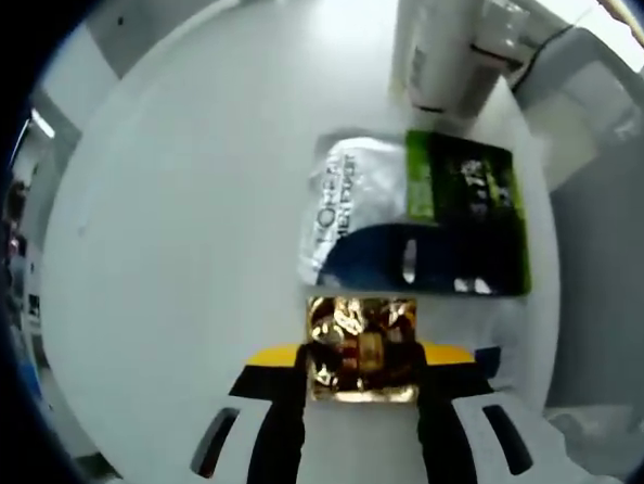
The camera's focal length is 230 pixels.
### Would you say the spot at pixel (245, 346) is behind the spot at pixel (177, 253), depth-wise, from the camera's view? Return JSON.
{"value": false}

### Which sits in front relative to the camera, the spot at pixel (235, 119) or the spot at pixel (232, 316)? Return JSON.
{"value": "spot at pixel (232, 316)"}

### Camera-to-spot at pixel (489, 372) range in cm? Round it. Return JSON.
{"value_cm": 10}

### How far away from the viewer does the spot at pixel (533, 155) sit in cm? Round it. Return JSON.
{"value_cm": 13}

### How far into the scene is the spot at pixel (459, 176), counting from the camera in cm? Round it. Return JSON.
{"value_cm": 13}

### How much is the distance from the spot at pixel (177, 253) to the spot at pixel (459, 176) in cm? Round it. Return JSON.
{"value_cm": 22}

